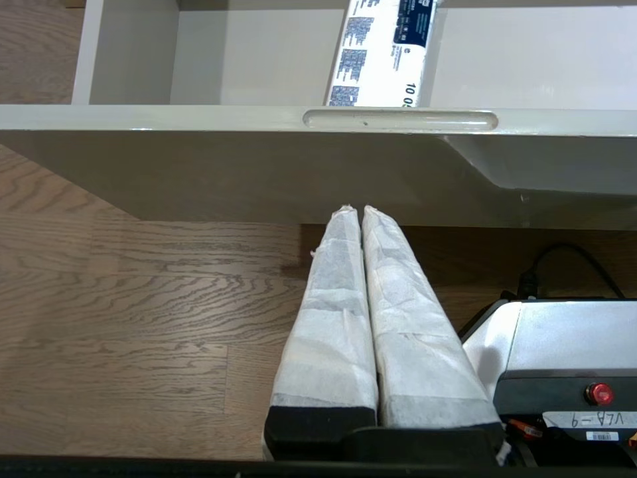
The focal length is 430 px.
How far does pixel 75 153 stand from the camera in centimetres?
32.2

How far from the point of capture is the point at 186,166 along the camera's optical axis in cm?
33.8

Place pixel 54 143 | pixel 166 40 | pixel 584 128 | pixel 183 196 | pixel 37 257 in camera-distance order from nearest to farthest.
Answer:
pixel 584 128 < pixel 54 143 < pixel 183 196 < pixel 166 40 < pixel 37 257

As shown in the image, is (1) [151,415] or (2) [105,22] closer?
(2) [105,22]

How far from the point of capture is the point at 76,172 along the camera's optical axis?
0.363m

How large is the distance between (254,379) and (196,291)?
0.211 meters

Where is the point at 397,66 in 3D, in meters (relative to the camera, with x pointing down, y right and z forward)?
(-0.189, 0.086, 0.477)

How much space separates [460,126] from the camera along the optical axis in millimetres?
274

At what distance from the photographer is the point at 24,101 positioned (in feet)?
3.276

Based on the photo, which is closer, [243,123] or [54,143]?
[243,123]

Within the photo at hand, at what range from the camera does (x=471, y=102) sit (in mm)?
506

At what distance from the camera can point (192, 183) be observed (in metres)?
0.374

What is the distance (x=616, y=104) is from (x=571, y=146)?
0.292 metres

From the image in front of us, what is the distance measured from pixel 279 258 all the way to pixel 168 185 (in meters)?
0.516

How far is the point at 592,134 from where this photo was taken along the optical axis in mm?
269

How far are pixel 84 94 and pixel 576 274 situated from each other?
2.892 feet

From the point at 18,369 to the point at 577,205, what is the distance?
1.014 m

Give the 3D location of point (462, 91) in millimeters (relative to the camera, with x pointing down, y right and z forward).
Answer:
(-172, 169, 509)

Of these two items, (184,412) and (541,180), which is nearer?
(541,180)

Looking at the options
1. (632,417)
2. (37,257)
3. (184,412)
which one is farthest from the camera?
(37,257)

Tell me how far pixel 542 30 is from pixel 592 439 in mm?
526

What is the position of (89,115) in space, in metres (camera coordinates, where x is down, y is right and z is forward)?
(-0.082, -0.151, 0.287)

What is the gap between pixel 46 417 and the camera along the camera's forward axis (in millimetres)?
850
